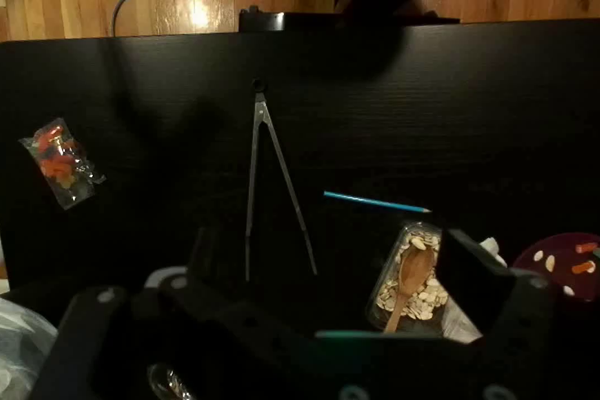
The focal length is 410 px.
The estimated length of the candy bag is 140 mm.
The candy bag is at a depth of 695 mm.
